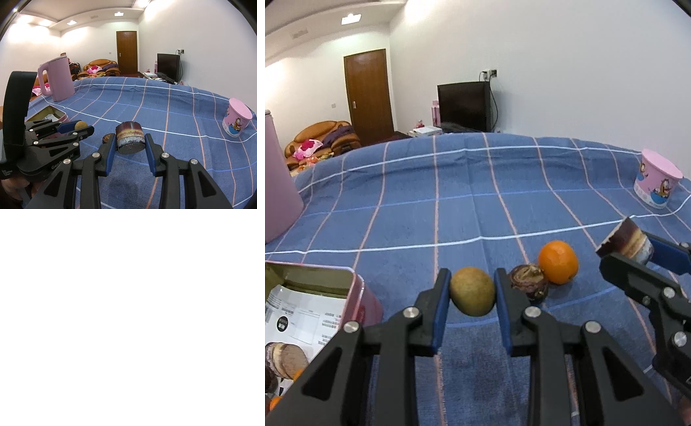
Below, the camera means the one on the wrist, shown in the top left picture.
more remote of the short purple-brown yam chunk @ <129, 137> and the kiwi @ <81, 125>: the kiwi
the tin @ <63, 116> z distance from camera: 8 inches
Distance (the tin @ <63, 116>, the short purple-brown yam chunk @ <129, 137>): 7 inches
